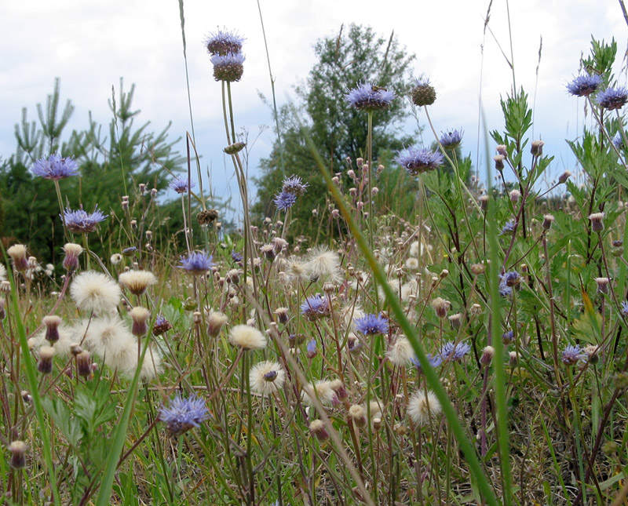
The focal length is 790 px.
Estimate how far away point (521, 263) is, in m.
0.592
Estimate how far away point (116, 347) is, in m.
0.430
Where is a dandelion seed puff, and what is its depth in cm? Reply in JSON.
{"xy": [95, 293], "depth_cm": 44.9}
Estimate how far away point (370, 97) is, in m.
0.583
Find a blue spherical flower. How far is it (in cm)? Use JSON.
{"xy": [184, 414], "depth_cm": 39.1}
